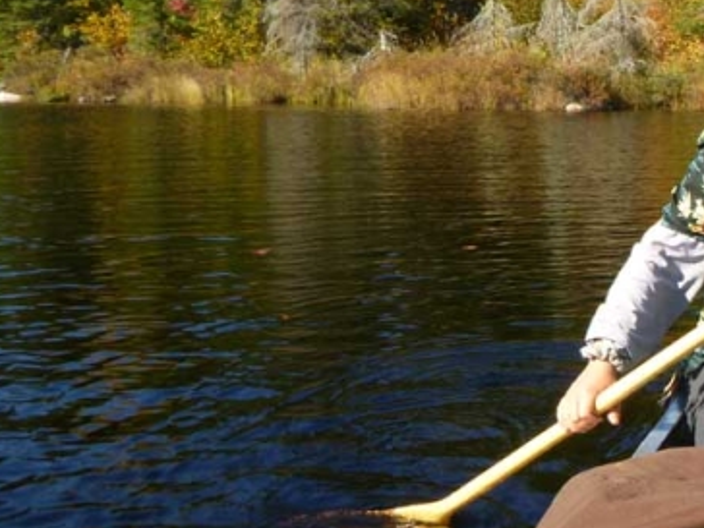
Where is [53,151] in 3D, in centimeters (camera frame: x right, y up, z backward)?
(-530, 199, -2277)

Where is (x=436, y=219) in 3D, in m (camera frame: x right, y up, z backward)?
(0.86, 0.46, -13.09)

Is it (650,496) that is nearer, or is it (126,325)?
(650,496)

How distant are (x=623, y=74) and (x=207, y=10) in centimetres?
1959

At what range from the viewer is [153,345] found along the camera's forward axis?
7.77 m

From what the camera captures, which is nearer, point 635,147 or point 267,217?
point 267,217

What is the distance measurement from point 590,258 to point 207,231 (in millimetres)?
3939

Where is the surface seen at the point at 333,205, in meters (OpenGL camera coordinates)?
(-0.20, 0.65, -14.30)

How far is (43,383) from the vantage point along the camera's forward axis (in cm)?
691

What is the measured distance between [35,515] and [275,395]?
6.05 ft

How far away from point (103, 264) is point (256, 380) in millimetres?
4205

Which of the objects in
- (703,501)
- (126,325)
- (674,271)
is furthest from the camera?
(126,325)

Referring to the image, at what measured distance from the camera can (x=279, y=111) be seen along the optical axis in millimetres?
36223

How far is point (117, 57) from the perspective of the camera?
50967mm

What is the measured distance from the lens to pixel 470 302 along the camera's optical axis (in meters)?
8.86

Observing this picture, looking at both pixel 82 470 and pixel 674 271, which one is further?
pixel 82 470

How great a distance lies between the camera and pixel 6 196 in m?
15.9

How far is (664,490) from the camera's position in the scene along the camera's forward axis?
2.75 metres

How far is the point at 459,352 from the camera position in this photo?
7418mm

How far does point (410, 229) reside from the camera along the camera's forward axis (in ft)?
40.8

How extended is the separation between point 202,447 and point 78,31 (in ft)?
168

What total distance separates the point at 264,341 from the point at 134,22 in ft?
156

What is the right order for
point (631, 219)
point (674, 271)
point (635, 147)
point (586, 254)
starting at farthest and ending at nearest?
point (635, 147) → point (631, 219) → point (586, 254) → point (674, 271)
